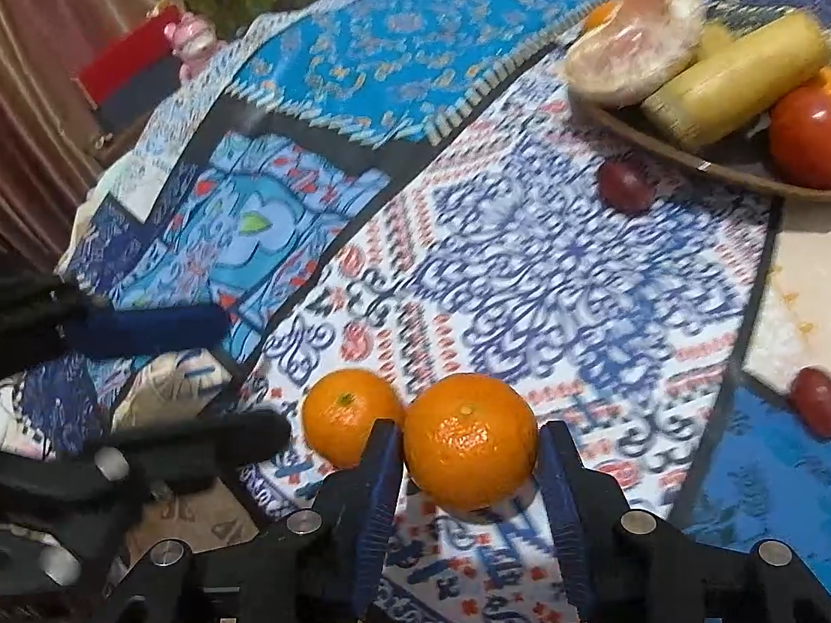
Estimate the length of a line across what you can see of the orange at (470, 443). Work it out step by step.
Actual size ≈ 3.6 cm
Opposite edges: (470, 373), (470, 509)
Apparent size = 509 - 373 = 136 px
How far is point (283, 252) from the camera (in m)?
0.22
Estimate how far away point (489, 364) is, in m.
0.17
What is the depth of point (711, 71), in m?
0.16
